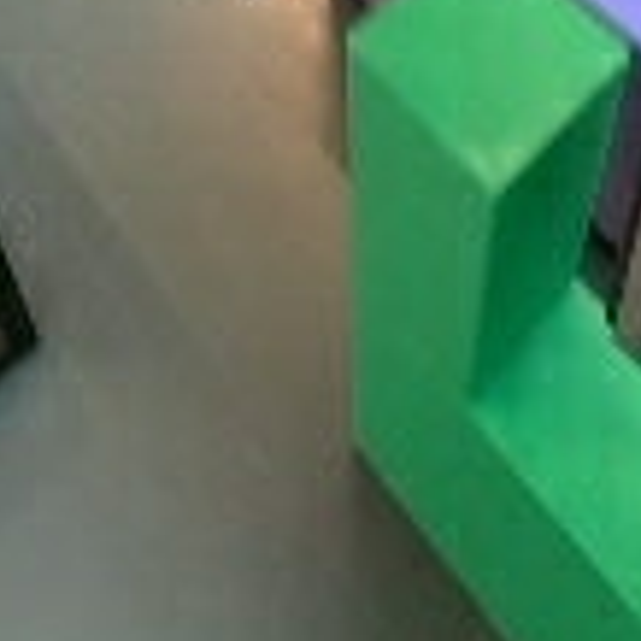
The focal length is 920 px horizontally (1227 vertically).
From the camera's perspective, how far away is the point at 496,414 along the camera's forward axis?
158 mm

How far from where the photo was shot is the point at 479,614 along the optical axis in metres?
0.20

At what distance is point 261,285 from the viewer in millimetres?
236

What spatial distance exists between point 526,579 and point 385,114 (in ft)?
0.25

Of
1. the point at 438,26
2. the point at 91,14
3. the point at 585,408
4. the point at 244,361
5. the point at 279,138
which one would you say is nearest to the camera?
the point at 438,26

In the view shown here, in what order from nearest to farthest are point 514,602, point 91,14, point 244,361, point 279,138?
point 514,602 → point 244,361 → point 279,138 → point 91,14

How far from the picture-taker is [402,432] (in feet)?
0.62

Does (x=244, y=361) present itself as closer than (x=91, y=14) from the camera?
Yes

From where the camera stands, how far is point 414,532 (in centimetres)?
20.7

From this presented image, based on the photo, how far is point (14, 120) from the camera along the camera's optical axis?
0.26 metres

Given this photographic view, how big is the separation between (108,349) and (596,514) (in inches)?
5.03

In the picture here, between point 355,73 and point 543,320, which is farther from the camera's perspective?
point 543,320

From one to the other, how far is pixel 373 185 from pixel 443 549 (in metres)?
0.08

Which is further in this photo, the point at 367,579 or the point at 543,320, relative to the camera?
the point at 367,579

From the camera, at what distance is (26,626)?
0.20 meters

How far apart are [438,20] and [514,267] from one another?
0.100 ft

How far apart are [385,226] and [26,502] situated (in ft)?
0.36

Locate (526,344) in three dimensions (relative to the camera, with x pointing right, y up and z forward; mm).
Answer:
(37, -3, 163)

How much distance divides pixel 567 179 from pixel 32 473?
0.452 feet

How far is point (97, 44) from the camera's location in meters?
0.27

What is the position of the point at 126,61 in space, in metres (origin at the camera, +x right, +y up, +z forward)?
(-0.056, 0.056, 0.269)

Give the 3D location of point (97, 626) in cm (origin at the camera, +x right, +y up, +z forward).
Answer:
(-4.7, -4.9, 20.2)

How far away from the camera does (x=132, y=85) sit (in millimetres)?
264
